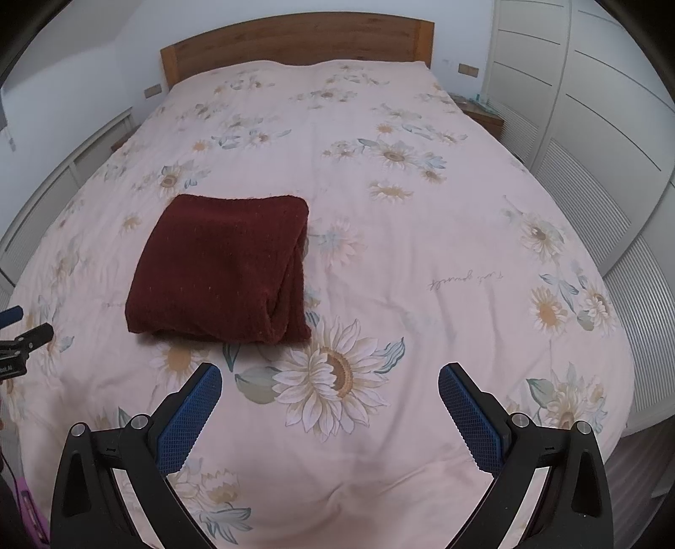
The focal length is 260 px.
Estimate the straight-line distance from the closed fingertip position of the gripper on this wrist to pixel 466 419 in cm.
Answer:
7.1

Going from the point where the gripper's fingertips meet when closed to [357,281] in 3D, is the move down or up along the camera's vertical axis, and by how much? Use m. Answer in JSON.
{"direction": "up", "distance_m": 0.045}

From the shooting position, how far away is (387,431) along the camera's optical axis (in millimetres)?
243

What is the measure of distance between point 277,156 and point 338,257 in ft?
1.137

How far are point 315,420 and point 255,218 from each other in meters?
0.255

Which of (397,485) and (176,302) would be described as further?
(176,302)

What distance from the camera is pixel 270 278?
267mm

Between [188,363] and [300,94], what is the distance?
112.5 cm

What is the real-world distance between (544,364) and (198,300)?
0.456 meters

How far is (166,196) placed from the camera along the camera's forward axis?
0.483 metres

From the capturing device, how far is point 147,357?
0.284 m

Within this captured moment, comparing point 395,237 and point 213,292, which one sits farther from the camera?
point 395,237

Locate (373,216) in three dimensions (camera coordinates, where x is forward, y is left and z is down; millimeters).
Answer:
(415, -68, -118)

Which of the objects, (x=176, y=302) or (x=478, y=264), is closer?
(x=176, y=302)

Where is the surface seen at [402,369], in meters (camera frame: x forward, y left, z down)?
(0.280, -0.080, 0.092)

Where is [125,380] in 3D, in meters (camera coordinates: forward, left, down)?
(0.262, 0.291, 0.130)

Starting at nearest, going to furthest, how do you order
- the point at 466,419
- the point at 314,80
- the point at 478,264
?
the point at 466,419, the point at 478,264, the point at 314,80

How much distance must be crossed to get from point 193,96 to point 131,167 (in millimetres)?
641

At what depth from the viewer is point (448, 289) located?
1.106 feet

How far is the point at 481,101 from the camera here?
1.327 meters

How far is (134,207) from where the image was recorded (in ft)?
1.546

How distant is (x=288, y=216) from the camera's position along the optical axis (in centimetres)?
32.4

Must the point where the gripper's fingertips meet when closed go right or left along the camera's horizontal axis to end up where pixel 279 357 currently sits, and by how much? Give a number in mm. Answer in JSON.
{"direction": "left", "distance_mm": 63}

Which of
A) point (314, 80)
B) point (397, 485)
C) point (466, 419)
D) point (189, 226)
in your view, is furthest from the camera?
point (314, 80)

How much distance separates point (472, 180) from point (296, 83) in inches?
38.83

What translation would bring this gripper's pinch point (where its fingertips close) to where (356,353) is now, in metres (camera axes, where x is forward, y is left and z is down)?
(0.164, -0.027, 0.039)

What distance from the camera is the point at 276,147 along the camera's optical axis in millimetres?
582
